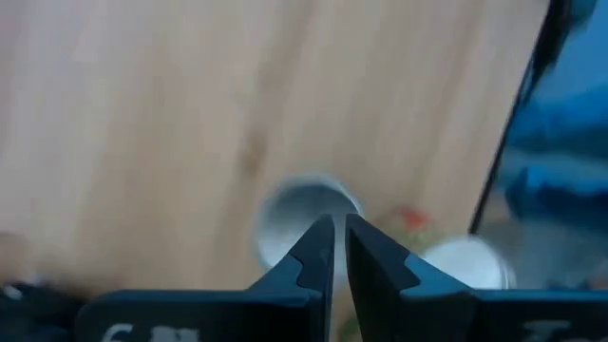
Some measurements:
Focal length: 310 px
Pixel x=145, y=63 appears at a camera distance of 31.2 cm.
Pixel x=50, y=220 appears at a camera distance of 31.9 cm.
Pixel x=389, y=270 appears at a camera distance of 6.5 cm.
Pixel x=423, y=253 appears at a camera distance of 18.5 cm.
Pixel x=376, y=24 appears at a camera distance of 26.9 cm.
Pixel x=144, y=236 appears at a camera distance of 32.3 cm.
